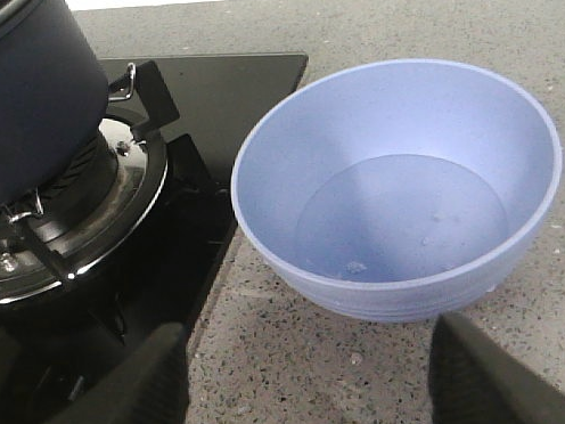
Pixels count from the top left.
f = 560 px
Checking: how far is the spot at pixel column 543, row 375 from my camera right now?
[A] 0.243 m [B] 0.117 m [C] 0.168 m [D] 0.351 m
[A]
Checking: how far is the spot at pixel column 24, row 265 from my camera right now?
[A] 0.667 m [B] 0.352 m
[B]
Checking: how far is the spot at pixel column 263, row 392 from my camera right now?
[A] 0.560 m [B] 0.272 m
[B]
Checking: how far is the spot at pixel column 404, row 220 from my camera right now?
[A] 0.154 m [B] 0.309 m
[B]
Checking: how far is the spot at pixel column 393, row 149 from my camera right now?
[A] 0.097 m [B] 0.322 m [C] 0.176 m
[B]
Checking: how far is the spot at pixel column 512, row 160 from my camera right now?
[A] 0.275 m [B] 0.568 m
[A]
